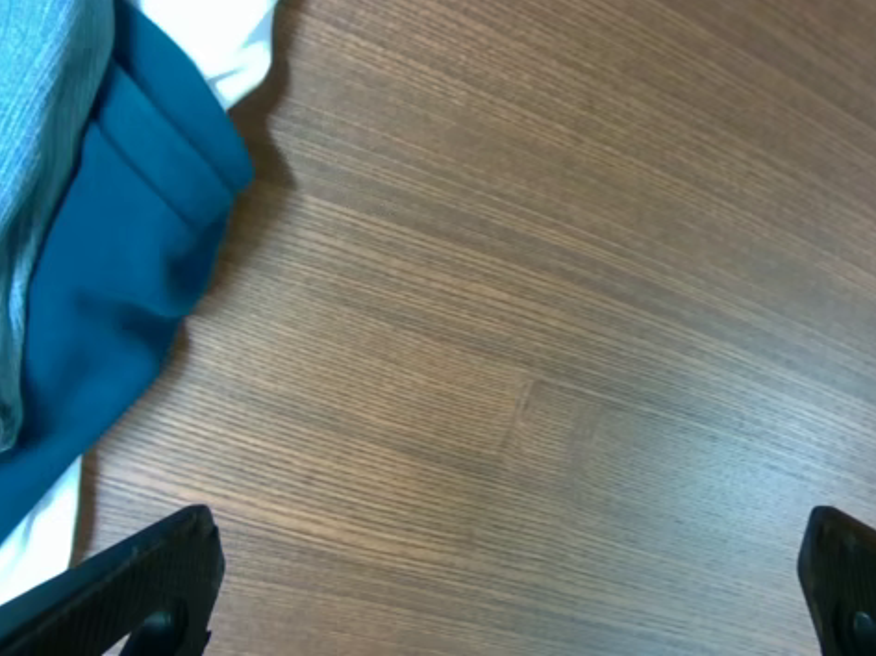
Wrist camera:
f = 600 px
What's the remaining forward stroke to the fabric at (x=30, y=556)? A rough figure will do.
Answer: Approx. 9 centimetres.
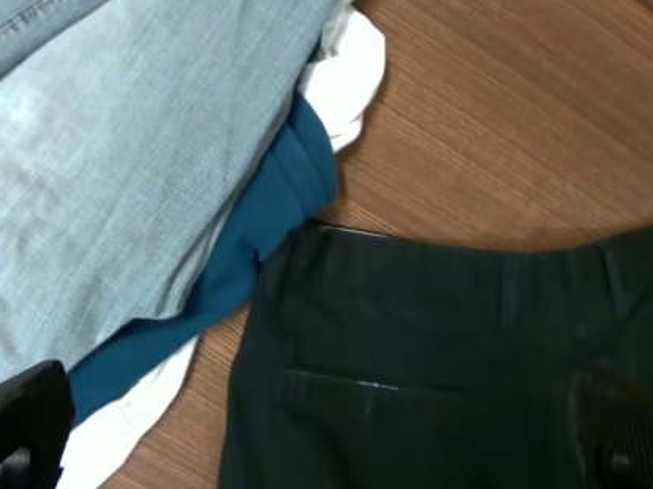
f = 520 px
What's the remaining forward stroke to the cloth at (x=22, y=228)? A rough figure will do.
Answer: Approx. 18 centimetres.
